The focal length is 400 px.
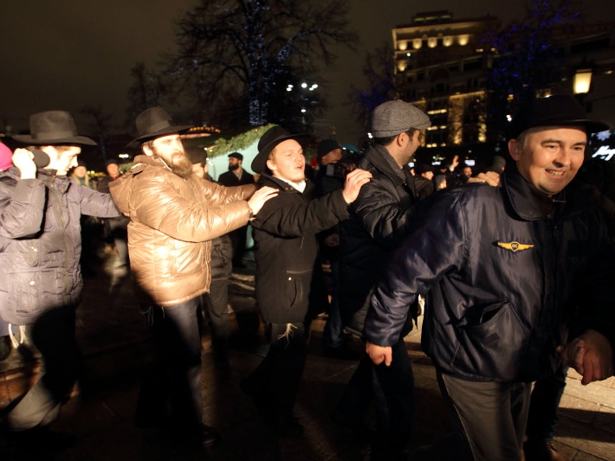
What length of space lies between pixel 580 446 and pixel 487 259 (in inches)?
83.4

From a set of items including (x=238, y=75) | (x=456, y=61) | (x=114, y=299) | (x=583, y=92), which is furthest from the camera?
(x=456, y=61)

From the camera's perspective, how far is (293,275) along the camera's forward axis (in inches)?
112

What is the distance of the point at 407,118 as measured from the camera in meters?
2.64

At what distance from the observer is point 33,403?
262cm

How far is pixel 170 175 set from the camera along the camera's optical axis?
8.50ft

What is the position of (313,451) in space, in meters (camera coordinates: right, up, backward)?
(0.04, -1.56, -2.82)

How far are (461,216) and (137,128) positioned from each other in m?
2.27

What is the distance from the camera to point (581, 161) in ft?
5.90

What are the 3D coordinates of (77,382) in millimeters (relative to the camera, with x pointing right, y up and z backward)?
(-2066, -1366, -3597)

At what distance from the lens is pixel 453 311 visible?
182 cm

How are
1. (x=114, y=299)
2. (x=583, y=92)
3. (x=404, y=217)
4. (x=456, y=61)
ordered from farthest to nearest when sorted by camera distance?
(x=456, y=61)
(x=583, y=92)
(x=114, y=299)
(x=404, y=217)

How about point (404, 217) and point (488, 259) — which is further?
point (404, 217)

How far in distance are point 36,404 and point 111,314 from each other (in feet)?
9.50

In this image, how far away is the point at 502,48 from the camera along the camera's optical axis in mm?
25955

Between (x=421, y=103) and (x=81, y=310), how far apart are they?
60.6 metres

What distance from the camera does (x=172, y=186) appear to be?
255 centimetres

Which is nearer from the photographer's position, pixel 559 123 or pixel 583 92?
pixel 559 123

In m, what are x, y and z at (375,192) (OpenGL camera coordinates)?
(0.42, 0.23, -2.44)

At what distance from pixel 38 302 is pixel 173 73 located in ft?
67.9

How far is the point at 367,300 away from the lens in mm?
2589

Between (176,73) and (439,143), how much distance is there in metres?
51.9

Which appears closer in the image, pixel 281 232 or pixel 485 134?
pixel 281 232
